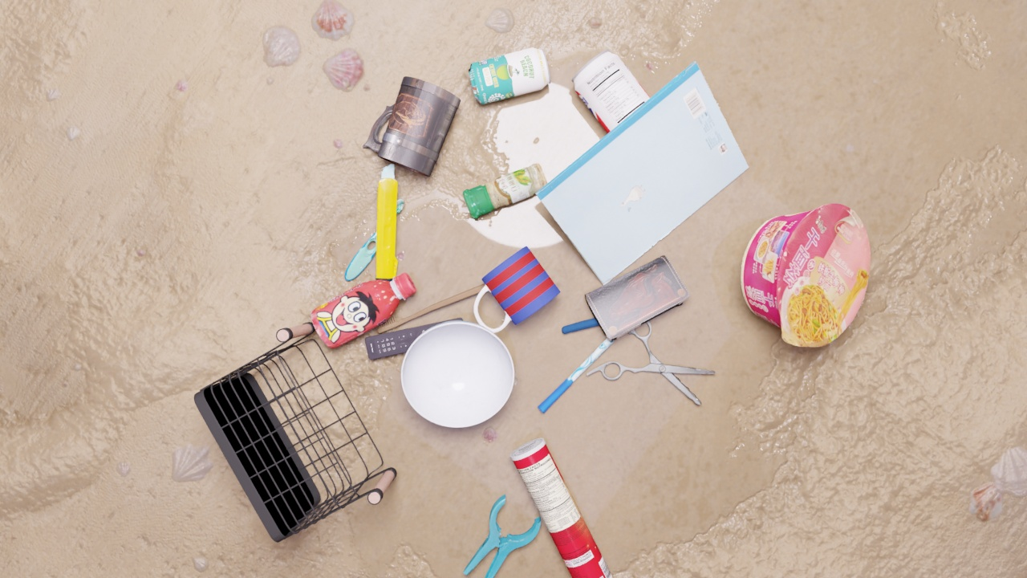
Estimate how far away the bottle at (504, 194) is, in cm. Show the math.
Edges: (466, 206), (544, 176)
Actual size across the view ~ 11.2 cm
Size in the image = sqrt((544 - 466)**2 + (206 - 176)**2) = 84 px
Focal length ~ 740 px
Depth = focal length * actual size / size in the image = 740 * 11.2 / 84 = 98.7 cm
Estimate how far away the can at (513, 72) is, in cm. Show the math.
Edges: (471, 85), (548, 66)
Actual size across the view ~ 10.5 cm
Size in the image = sqrt((548 - 471)**2 + (85 - 66)**2) = 79 px
Depth = focal length * actual size / size in the image = 740 * 10.5 / 79 = 98.4 cm
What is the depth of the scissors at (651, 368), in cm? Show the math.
Edges: (587, 372), (701, 403)
Actual size across the view ~ 16.1 cm
Size in the image = sqrt((701 - 587)**2 + (403 - 372)**2) = 118 px
Depth = focal length * actual size / size in the image = 740 * 16.1 / 118 = 101.0 cm
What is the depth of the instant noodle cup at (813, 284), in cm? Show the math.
Edges: (818, 207), (817, 347)
Actual size across the view ~ 17.7 cm
Size in the image = sqrt((818 - 817)**2 + (347 - 207)**2) = 140 px
Depth = focal length * actual size / size in the image = 740 * 17.7 / 140 = 93.6 cm
